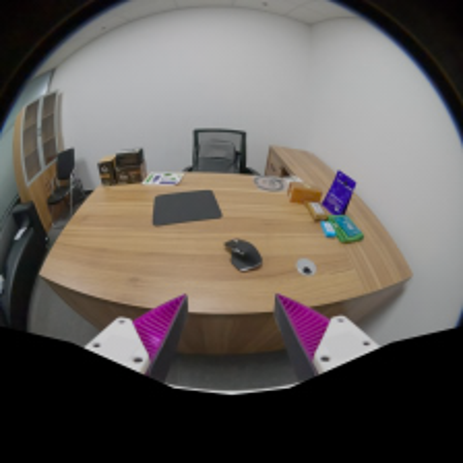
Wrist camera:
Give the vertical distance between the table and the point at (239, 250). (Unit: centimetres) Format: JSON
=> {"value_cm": 4.4}
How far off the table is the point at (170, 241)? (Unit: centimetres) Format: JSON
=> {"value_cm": 0.0}
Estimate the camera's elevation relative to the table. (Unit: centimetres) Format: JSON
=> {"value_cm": 40.8}
